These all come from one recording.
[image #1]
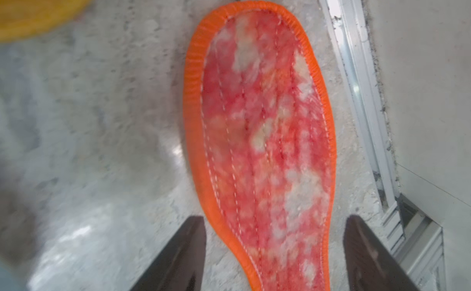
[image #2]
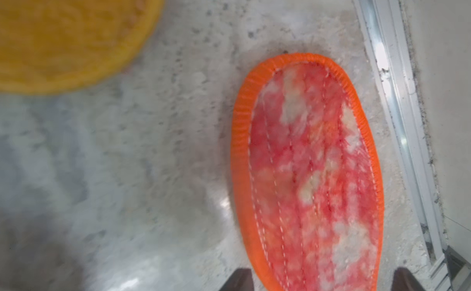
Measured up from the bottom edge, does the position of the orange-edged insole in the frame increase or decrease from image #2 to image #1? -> Increase.
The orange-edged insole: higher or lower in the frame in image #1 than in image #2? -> Higher.
